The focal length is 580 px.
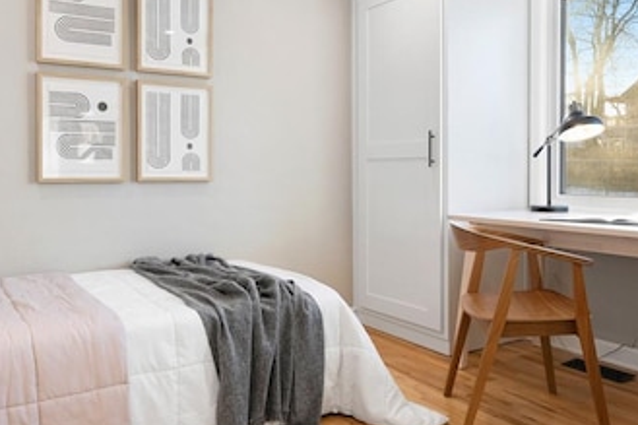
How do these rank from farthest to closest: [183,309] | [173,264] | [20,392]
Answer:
[173,264], [183,309], [20,392]

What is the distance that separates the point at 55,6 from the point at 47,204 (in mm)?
975

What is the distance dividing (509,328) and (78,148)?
2.14 m

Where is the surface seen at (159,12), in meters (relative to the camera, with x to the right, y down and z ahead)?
(-0.86, -1.07, 2.98)

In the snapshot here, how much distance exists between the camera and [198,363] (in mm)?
2062

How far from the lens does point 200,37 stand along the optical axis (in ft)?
10.2

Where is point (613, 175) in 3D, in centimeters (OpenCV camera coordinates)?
(157, -21, 323)

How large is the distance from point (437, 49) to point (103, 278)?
2089 mm

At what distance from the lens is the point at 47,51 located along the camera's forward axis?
269 cm

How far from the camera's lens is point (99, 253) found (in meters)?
2.94

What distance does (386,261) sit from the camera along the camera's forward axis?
357cm

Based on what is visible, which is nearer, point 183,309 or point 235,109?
point 183,309

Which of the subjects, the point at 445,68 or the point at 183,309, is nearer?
the point at 183,309

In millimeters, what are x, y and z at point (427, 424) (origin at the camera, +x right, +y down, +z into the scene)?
(411, 813, 2333)

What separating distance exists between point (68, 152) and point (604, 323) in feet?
9.56

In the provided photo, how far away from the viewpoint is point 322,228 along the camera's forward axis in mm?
3727

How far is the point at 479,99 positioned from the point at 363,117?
0.74 m

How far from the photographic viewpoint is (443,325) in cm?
321

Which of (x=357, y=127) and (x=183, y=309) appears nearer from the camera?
(x=183, y=309)

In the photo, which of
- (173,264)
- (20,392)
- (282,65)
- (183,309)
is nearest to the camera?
(20,392)

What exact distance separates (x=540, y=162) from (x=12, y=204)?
2.90 meters

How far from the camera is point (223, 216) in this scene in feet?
10.9

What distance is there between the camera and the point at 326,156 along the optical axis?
12.2 feet
